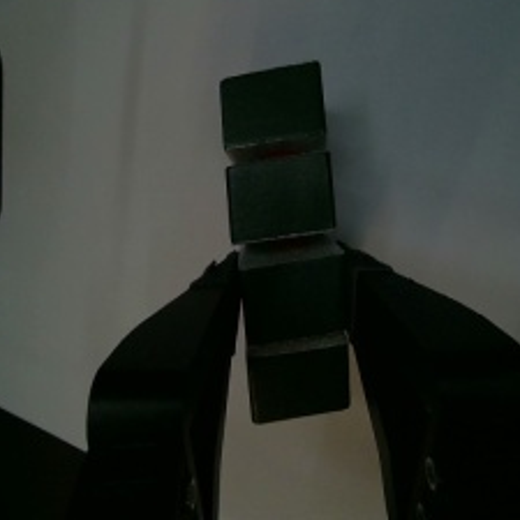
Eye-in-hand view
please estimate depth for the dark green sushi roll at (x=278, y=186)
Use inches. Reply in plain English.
The dark green sushi roll at (x=278, y=186) is at a depth of 4.4 inches.
